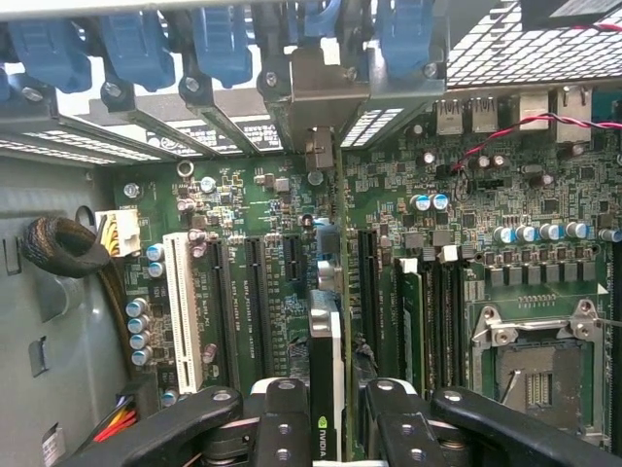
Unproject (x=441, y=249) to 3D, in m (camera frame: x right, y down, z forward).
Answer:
(0.068, 0.006, 0.197)

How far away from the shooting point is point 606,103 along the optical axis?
199 mm

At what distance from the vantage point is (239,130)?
5.61 inches

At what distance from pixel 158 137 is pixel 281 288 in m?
0.103

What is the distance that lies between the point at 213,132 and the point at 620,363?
0.839 ft

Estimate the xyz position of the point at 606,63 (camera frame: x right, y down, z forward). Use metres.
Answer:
(0.119, -0.070, 0.151)

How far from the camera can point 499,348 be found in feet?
0.709

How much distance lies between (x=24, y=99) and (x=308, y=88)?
73mm

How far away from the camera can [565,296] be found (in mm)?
216

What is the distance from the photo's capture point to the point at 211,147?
0.602ft

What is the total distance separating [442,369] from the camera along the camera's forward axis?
216 mm

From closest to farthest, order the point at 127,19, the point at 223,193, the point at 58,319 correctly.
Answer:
the point at 127,19 → the point at 58,319 → the point at 223,193

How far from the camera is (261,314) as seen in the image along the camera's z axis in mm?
213

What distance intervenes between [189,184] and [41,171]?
0.067m

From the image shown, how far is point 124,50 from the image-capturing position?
0.083m

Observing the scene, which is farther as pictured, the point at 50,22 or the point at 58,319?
the point at 58,319

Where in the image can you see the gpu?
[326,365]

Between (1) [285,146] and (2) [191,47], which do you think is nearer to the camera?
(2) [191,47]
